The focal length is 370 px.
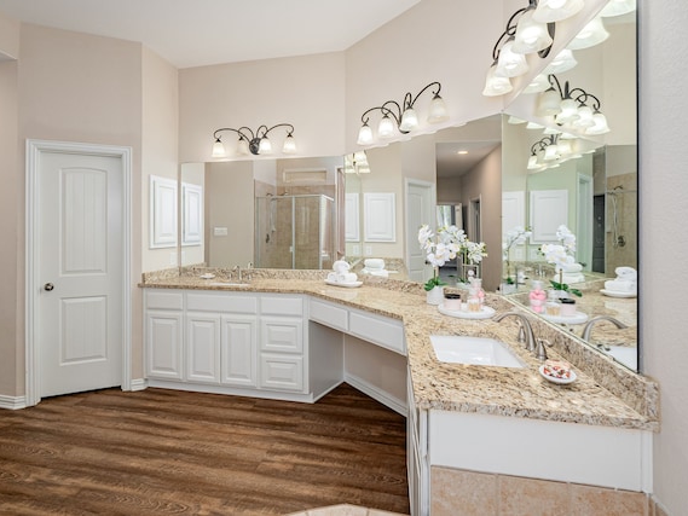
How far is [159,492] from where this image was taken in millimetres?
1818

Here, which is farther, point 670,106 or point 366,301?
point 366,301

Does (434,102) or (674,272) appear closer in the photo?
(674,272)

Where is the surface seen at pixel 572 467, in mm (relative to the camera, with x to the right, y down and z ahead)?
(584, 536, 966)

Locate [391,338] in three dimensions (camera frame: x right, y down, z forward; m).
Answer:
(0.27, 0.47, 2.16)

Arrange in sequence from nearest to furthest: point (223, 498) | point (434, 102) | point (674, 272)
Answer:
point (674, 272), point (223, 498), point (434, 102)

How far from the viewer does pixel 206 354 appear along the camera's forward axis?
303 cm

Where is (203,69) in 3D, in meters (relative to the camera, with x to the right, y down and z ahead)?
(-1.37, -1.83, 3.55)

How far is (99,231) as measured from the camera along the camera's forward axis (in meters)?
3.06

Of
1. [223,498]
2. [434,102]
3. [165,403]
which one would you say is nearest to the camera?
[223,498]

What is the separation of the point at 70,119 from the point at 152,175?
0.71 m

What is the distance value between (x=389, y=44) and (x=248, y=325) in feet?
8.07

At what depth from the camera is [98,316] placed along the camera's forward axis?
3.07m

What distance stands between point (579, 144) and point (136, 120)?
10.5ft

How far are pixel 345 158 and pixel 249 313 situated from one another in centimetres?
155

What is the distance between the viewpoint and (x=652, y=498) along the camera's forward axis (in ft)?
3.07

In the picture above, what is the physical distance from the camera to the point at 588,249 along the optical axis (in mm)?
1258

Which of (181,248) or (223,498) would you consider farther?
(181,248)

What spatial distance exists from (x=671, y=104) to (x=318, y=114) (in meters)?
2.80

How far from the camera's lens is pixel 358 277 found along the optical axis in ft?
10.4

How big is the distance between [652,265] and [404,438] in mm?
1841

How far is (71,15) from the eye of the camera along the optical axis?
8.83 feet

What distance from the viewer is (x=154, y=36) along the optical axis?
3.01 m
